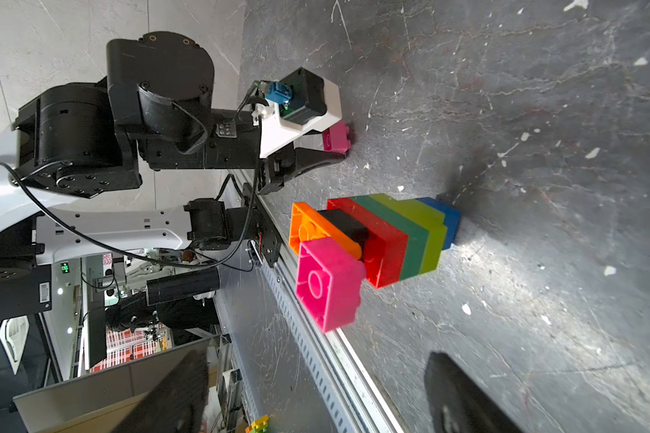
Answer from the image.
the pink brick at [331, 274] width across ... 3.7 centimeters
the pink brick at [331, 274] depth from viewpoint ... 15.1 centimeters
